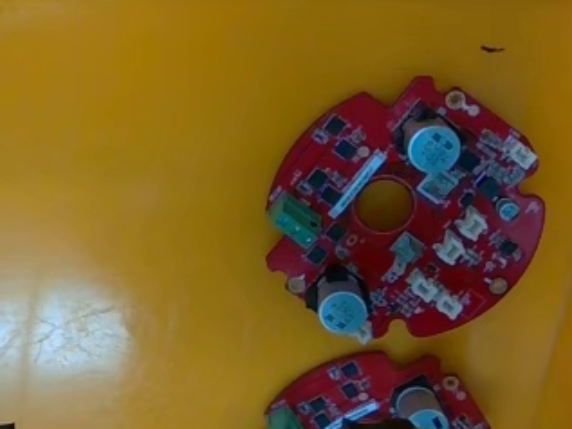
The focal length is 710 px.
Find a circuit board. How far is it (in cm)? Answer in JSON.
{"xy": [468, 229], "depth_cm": 23.9}
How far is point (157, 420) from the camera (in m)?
0.28
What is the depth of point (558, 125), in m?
0.24
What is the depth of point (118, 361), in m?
0.27
